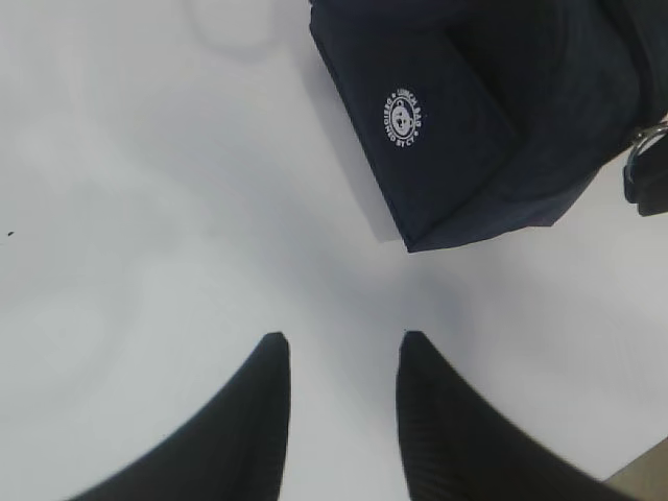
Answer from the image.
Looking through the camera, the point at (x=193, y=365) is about 13.0 in away.
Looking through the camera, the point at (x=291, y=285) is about 14.0 in away.
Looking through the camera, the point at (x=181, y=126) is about 15.7 in away.
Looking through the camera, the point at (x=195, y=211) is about 14.6 in away.
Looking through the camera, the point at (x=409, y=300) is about 14.2 in away.
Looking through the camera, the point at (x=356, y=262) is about 14.4 in away.
